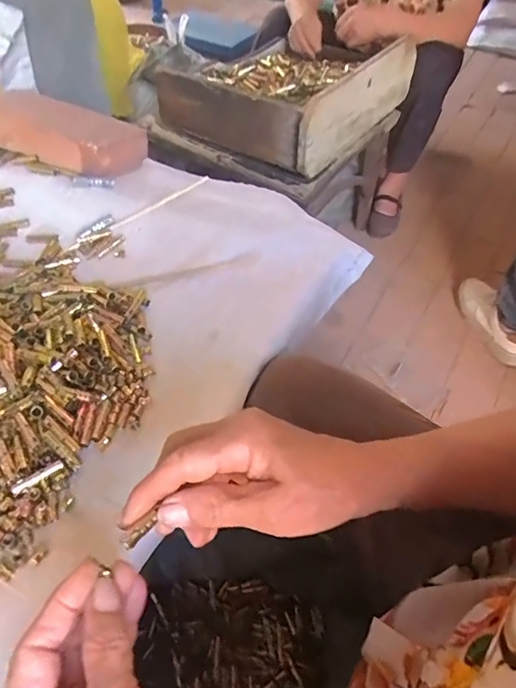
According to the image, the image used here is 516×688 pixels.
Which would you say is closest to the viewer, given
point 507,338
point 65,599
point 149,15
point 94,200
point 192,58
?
point 65,599

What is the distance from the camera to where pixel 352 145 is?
3.283 feet

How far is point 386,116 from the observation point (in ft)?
3.68

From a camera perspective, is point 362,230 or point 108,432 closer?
point 108,432

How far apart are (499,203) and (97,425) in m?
1.41

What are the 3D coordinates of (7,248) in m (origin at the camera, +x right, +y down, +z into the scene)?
(-0.299, -0.114, 0.579)

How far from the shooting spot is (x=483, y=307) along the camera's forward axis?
1.25 meters

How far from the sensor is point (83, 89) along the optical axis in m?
0.83

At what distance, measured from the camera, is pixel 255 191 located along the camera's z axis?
683 mm

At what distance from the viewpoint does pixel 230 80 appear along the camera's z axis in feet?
3.29

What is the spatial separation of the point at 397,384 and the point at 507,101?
1.60 meters

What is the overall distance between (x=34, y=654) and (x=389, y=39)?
4.736 ft

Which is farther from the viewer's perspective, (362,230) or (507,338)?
(362,230)

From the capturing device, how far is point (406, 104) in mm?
1198

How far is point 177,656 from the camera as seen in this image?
536mm

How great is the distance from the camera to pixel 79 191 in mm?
623

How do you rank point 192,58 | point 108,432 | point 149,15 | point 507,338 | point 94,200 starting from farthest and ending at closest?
point 149,15
point 192,58
point 507,338
point 94,200
point 108,432

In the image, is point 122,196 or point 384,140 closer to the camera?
point 122,196

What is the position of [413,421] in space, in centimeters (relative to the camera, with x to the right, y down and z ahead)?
(13.5, 6.7, 42.1)

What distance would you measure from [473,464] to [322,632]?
36.5 centimetres

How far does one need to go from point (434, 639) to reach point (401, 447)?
0.404ft

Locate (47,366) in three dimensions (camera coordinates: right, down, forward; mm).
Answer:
(-186, 20, 428)

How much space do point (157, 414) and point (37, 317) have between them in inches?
6.29
